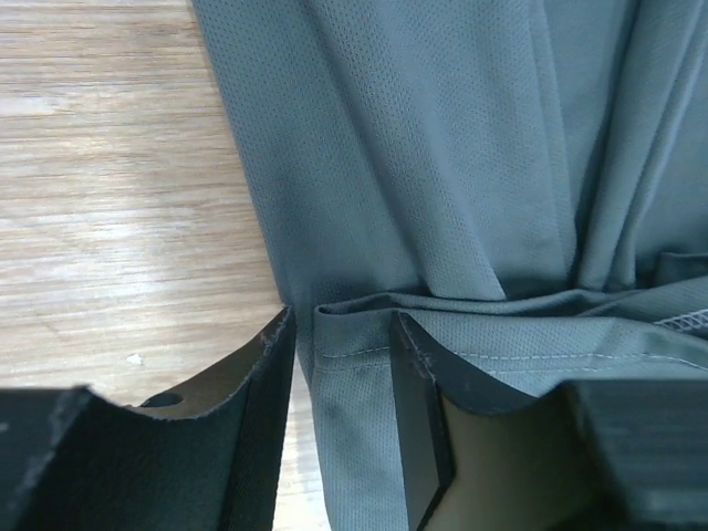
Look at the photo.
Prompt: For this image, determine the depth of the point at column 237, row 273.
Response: 147 mm

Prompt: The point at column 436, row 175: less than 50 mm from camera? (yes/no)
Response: no

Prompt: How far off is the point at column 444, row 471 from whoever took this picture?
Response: 69 mm

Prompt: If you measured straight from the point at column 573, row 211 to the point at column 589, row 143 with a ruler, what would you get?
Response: 23 mm

